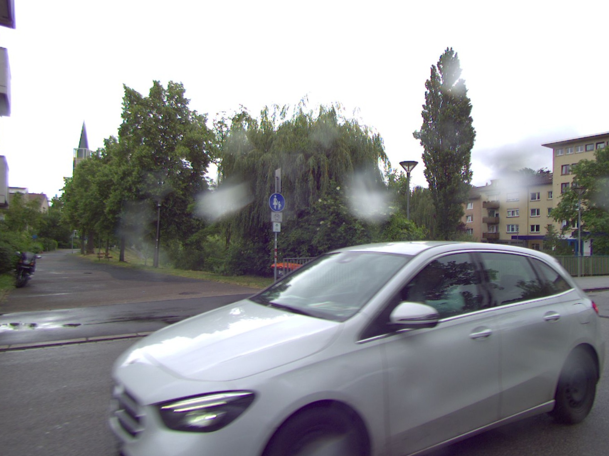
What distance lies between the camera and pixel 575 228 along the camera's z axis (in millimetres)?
51966

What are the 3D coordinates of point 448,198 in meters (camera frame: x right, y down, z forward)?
(24.23, -4.82, 69.51)

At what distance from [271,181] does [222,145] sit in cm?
424

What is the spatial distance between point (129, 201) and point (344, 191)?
19.4 m

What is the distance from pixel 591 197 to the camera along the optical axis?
165ft

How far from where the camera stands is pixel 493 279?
346cm

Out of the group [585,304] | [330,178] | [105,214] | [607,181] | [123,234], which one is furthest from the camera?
[607,181]

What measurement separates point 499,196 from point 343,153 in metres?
72.5

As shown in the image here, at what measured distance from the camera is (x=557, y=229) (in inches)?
2579

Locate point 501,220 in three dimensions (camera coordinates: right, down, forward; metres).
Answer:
(37.43, -1.46, 78.28)

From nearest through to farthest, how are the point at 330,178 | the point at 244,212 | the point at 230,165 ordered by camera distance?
the point at 330,178 < the point at 244,212 < the point at 230,165

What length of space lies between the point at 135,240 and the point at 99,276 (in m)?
26.9

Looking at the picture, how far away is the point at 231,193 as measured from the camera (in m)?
18.6

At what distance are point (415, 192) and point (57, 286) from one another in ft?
205

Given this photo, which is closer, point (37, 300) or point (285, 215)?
point (37, 300)

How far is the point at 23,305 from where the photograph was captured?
967 cm

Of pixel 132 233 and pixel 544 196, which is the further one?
pixel 544 196

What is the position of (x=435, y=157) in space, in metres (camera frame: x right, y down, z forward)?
(22.46, -11.63, 70.72)

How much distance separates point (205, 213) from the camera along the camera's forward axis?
102 ft

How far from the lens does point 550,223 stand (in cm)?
6627

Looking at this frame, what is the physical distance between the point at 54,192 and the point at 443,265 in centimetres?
6952

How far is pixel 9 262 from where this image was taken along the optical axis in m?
18.1
